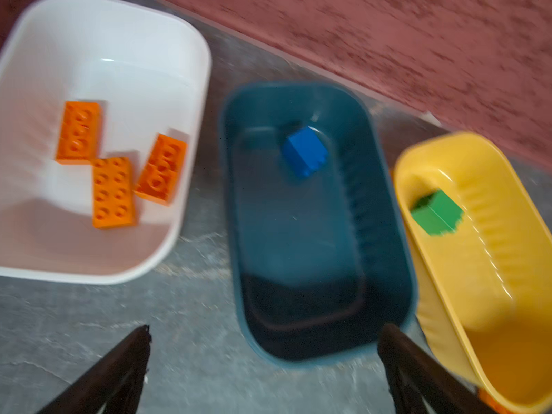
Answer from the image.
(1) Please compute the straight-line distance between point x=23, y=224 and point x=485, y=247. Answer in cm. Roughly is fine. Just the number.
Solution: 52
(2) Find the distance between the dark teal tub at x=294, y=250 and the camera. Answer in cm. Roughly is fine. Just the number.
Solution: 26
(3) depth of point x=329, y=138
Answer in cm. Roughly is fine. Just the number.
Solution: 30
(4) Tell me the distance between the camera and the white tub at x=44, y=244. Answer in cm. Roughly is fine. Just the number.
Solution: 21
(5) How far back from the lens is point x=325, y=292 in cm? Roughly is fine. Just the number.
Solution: 26
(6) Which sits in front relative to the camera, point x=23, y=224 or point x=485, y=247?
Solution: point x=23, y=224
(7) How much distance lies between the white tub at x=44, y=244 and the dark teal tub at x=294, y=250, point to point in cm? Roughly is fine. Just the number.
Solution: 24
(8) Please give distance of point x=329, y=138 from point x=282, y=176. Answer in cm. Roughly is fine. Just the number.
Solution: 8
